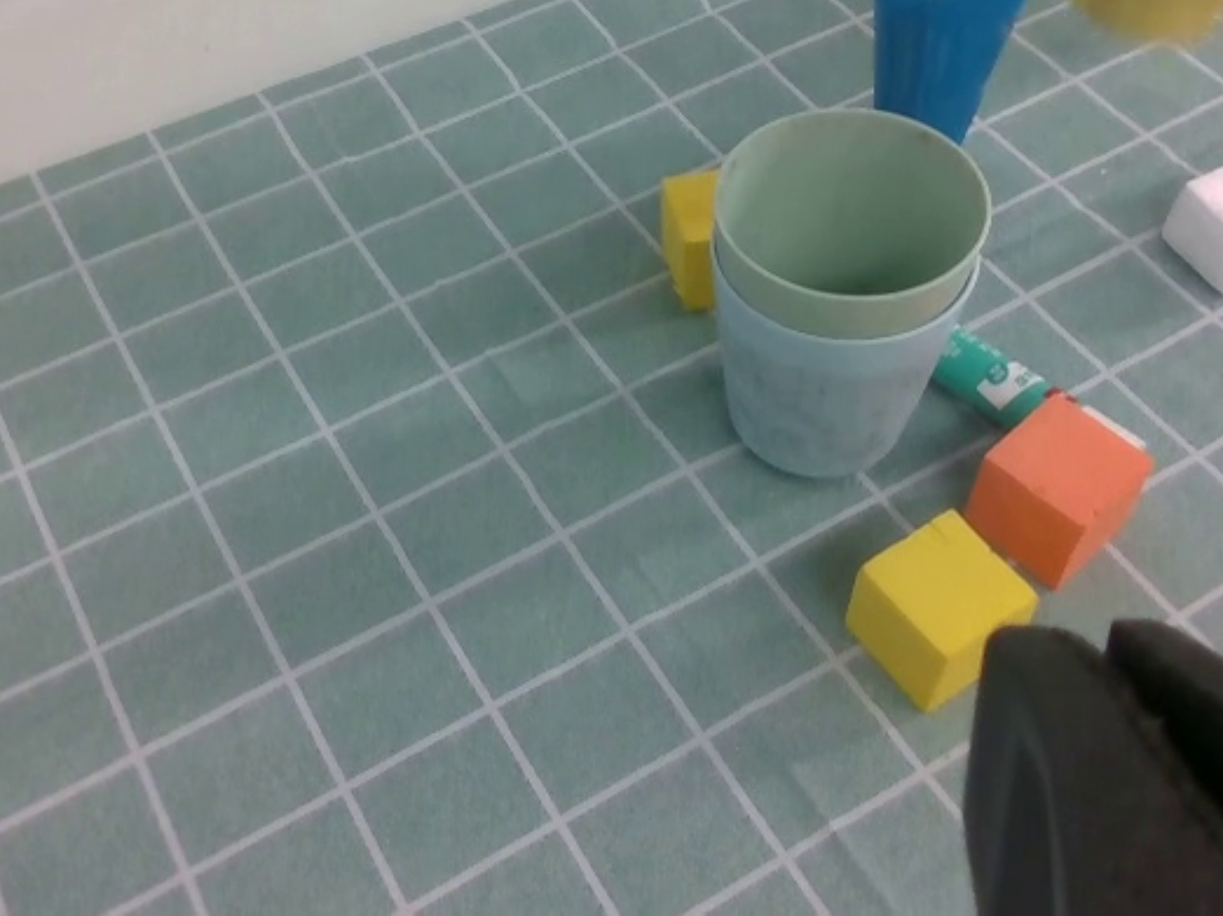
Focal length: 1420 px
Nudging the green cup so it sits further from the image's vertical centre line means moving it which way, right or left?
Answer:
right
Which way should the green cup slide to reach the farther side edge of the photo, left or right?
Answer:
left
